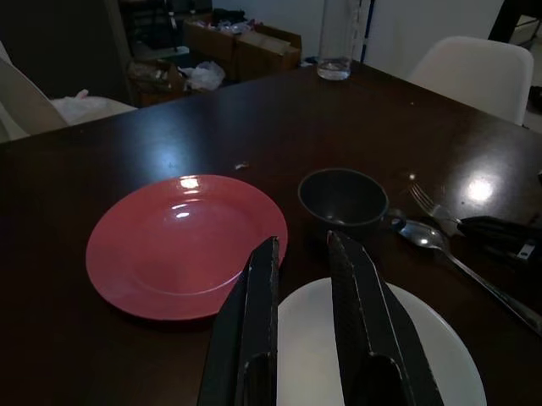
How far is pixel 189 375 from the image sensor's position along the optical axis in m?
0.27

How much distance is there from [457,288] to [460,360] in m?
0.10

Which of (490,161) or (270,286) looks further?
(490,161)

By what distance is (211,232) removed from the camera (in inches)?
15.29

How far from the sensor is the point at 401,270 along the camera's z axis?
35.1 centimetres

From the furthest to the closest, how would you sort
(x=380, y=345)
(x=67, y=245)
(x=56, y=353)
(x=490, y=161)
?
(x=490, y=161)
(x=67, y=245)
(x=56, y=353)
(x=380, y=345)

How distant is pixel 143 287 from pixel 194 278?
1.88 inches

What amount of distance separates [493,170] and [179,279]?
475 mm

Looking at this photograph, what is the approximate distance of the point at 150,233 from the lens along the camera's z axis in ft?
1.23

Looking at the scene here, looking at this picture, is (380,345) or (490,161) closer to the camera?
(380,345)

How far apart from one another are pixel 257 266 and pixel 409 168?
0.47 m

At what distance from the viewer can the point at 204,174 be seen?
0.44 metres

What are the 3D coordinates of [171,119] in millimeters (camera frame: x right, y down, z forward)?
(-181, -145, 602)

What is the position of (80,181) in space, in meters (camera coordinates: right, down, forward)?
(-0.255, -0.027, 0.449)

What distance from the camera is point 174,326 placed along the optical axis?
0.30 m

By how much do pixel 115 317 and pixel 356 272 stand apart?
28.3cm

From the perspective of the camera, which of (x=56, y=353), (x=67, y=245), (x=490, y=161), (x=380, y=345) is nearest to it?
(x=380, y=345)

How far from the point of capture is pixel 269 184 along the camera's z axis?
462mm

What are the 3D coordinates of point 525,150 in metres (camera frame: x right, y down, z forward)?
(0.412, -0.084, 0.559)

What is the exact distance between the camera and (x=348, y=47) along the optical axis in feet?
2.43

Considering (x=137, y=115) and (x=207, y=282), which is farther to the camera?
(x=137, y=115)

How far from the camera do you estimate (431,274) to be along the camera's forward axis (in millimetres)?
350
